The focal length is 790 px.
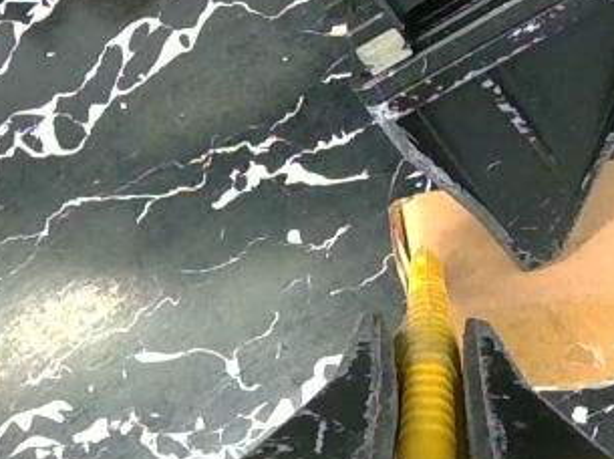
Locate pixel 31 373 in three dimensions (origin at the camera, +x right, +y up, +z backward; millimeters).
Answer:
(-109, -58, -339)

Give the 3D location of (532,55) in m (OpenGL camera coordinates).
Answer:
(0.048, 0.038, -0.165)

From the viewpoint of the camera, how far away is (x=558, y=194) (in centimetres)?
19.2

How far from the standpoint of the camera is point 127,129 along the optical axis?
0.348 meters

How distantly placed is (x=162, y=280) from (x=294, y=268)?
2.14 inches

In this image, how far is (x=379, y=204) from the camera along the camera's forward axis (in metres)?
0.327

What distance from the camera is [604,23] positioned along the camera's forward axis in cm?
16.0

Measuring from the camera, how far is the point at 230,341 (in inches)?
12.93

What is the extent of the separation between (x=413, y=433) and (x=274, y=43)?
0.863ft

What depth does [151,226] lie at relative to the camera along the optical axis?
340mm

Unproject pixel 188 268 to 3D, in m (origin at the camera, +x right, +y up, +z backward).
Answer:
(-0.047, -0.016, -0.335)

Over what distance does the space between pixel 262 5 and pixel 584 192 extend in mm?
201

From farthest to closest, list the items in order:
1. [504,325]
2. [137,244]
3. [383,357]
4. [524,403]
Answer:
[137,244], [504,325], [383,357], [524,403]

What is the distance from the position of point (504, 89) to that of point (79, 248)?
22.4 cm

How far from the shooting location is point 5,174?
35.4 cm

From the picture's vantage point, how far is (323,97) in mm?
337

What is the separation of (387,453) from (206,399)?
0.247 m

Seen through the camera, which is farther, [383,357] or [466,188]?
[466,188]

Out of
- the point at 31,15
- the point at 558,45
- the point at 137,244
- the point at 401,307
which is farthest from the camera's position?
the point at 31,15

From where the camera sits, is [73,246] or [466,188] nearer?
[466,188]

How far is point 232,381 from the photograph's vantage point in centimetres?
32.6

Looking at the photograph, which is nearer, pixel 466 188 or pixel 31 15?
pixel 466 188
